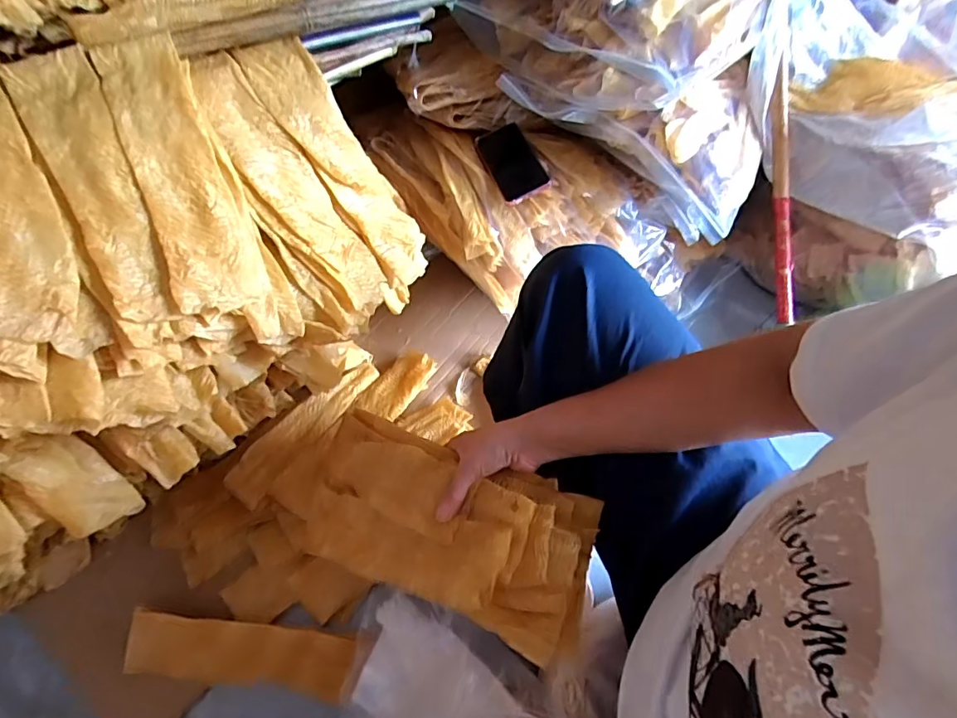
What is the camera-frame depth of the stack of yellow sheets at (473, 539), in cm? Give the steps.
Edges: (321, 482), (584, 593)
Real size parallel to the image plane ≈ 28.8 cm
Apparent size = √((584 − 321)² + (593 − 482)²) = 285 px
Focal length ≈ 510 px
Depth = focal length × real size / apparent size = 510 × 28.8 / 285 = 51.5 cm
